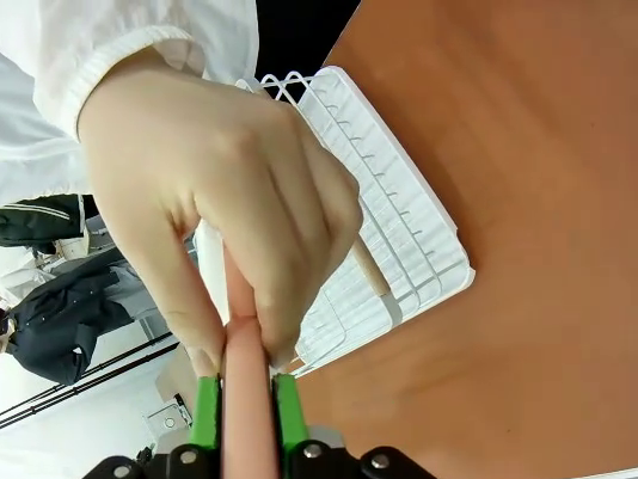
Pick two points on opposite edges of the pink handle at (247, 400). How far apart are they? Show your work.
True size ≈ 1.6 cm
Edge pixels: (222, 402), (271, 400)
Size in pixels = √((271 - 222)² + (402 - 400)²) = 49 px
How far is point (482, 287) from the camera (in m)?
0.44
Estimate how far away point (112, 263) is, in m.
2.33
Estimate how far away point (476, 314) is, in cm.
45.8
